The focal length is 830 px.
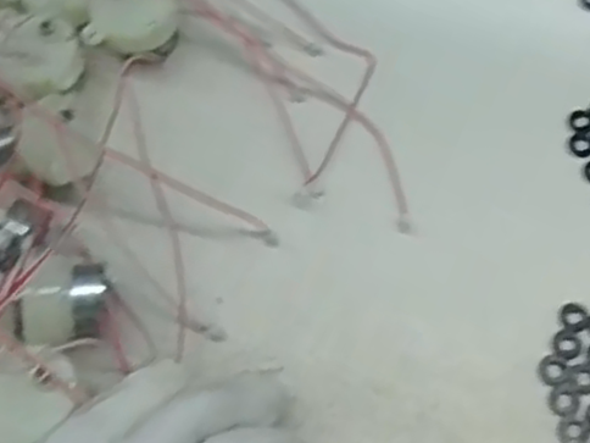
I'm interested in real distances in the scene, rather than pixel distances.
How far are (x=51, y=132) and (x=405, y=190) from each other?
13.0cm

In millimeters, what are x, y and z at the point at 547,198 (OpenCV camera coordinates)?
(95, -9, 305)

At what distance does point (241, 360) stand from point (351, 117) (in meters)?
0.102

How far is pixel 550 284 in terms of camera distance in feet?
0.958

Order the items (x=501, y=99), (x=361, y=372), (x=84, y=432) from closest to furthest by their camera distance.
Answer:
(x=84, y=432) → (x=361, y=372) → (x=501, y=99)

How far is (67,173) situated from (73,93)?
3.9 cm

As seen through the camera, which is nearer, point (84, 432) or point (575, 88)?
point (84, 432)

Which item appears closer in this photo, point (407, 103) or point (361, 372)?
point (361, 372)

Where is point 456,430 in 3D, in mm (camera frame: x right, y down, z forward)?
(54, 70, 279)

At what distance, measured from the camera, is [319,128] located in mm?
326

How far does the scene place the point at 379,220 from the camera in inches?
12.23

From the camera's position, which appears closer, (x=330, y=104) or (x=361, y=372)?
(x=361, y=372)

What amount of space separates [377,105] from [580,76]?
83 mm

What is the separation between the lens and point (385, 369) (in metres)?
0.291

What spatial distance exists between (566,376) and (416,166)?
0.095 meters

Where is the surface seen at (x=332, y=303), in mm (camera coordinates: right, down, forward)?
(14, 29, 304)

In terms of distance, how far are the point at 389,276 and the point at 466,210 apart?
3.8 centimetres

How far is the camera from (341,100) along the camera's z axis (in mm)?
331

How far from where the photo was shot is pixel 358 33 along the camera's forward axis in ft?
1.127

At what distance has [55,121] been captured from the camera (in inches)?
12.44

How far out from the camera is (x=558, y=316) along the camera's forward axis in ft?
0.943

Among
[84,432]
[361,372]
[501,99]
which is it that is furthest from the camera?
[501,99]

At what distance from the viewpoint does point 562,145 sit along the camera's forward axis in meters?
0.312
